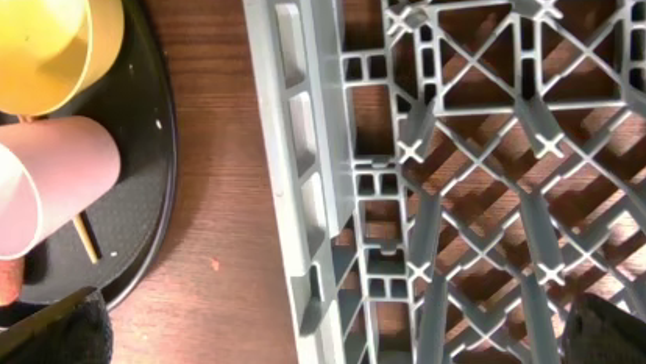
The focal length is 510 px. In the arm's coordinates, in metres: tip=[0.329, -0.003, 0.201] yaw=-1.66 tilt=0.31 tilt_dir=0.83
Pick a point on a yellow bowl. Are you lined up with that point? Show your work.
Yellow bowl: at (24, 2)
Where the gripper would land: (415, 120)
Offset right in the image ≈ -0.268 m
Offset up in the image ≈ 0.060 m
Image right, in the arm's axes = (cos(yaw), sin(yaw)) = (cos(-1.66), sin(-1.66)) = (-0.089, -0.996)
Image up, in the arm's axes = (-sin(yaw), cos(yaw)) = (0.996, -0.089)
Move = offset right × image right + offset up × image up = -0.268 × (-0.089, -0.996) + 0.060 × (0.996, -0.089) = (0.084, 0.262) m
New position = tip + move = (0.329, -0.003) + (0.084, 0.262) = (0.413, 0.259) m
Length of the move = √(0.084² + 0.262²) = 0.275 m
Lined up (within 0.02 m)? 0.275 ≥ 0.02, so no
